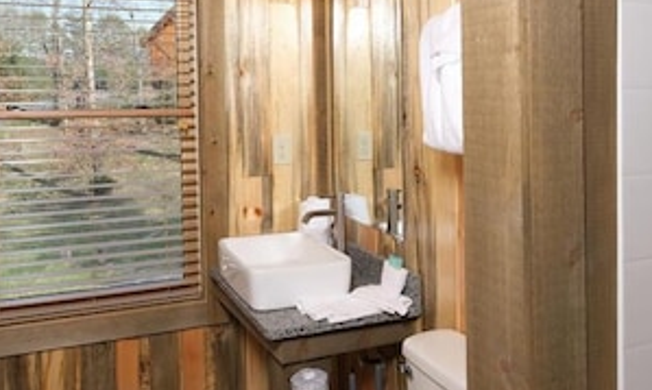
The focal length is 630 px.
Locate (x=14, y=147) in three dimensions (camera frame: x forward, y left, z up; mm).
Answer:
(2257, 1116, 180)

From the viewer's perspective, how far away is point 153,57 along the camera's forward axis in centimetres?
241

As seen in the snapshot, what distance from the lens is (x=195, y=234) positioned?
2.56 m

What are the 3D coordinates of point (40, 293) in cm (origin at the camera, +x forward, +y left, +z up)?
(238, 104, -35)

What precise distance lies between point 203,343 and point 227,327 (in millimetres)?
108

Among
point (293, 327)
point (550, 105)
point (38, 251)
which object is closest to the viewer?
point (550, 105)

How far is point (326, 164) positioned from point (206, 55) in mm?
666

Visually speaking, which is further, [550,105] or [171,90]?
[171,90]

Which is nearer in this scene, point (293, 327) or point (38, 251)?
point (293, 327)

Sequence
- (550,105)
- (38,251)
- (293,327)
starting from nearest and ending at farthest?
(550,105), (293,327), (38,251)

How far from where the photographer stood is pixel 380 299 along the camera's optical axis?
212 centimetres

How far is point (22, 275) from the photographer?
7.69ft

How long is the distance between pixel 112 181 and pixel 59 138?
249mm

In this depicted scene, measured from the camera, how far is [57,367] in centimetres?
240

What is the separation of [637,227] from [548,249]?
0.20m

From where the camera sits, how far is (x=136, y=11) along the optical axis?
2355 millimetres

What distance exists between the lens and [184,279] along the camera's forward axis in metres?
2.57

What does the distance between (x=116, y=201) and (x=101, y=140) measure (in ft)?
0.79

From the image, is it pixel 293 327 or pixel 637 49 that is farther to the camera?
pixel 293 327

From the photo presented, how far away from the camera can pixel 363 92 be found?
2351mm

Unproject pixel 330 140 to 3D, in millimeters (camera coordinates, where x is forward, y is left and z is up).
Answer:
(2623, -19, 237)

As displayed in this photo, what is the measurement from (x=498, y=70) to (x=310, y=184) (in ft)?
5.79

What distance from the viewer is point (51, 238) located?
2.35 meters
